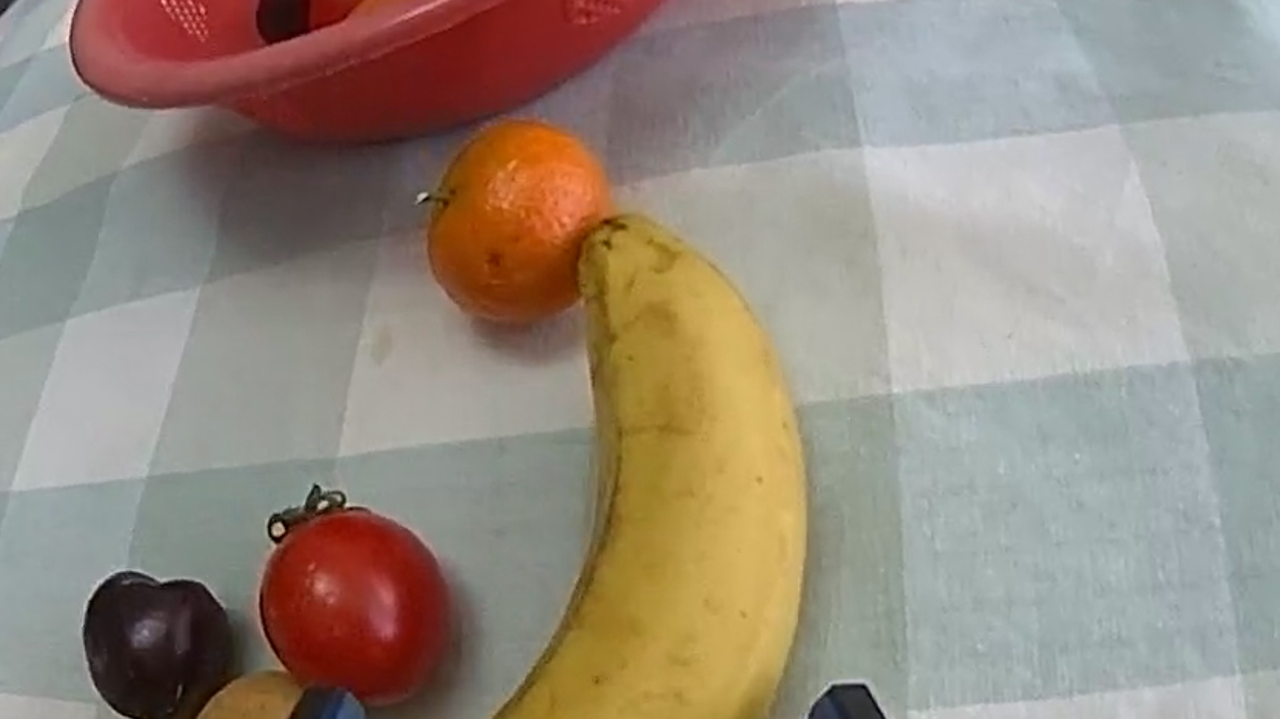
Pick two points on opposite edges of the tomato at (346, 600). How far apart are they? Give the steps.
True size ≈ 3.1 cm
Edges: (268, 561), (443, 649)
Size in pixels = √((443 − 268)² + (649 − 561)²) = 196 px
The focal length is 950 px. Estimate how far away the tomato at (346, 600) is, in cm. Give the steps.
Depth = focal length × true size / size in pixels = 950 × 3.1 / 196 = 15.0 cm
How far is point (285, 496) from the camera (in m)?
0.18
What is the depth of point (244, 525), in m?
0.18
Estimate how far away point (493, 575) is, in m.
0.16
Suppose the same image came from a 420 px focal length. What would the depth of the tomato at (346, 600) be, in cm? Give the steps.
Depth = focal length × true size / size in pixels = 420 × 3.1 / 196 = 6.6 cm
